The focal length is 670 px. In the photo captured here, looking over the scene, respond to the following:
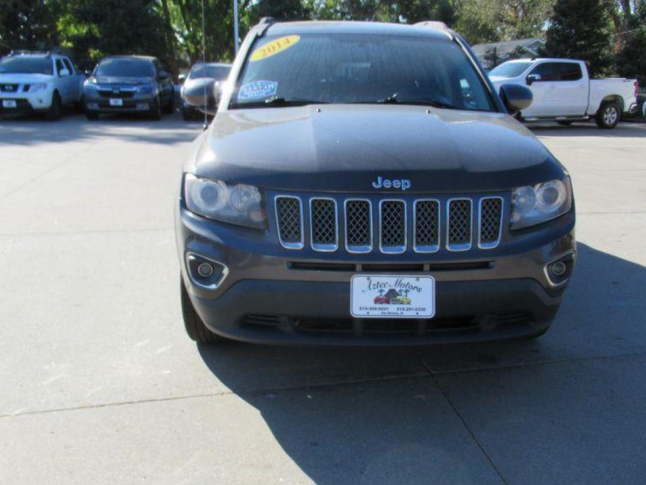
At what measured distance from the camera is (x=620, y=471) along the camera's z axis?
2.55 meters

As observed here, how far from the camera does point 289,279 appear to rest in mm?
2701

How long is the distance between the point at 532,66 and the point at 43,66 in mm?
12364

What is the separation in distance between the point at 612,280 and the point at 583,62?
15.0 meters

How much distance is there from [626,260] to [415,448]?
11.3 ft

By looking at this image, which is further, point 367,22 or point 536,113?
point 536,113

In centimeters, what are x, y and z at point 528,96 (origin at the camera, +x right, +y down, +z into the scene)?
(137, -97, 437)

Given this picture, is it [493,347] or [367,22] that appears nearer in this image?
[493,347]

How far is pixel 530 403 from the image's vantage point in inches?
121

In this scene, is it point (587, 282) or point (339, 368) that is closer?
point (339, 368)

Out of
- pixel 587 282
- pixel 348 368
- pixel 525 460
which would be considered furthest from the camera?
pixel 587 282

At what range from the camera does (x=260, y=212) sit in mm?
2766

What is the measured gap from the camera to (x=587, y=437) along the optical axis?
2790 millimetres

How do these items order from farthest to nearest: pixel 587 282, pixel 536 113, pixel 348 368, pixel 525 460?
pixel 536 113 → pixel 587 282 → pixel 348 368 → pixel 525 460

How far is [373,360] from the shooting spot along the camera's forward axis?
11.6 ft

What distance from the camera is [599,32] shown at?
25.3 m

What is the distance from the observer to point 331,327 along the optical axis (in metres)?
2.84

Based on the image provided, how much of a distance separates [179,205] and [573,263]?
71.2 inches

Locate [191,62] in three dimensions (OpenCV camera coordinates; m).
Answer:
(-7.61, -10.49, 39.38)

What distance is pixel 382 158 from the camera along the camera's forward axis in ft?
9.27

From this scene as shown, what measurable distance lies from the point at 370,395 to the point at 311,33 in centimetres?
244

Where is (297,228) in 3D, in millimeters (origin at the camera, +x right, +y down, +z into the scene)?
(-102, -57, 2724)

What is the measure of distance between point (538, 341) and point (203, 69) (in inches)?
581
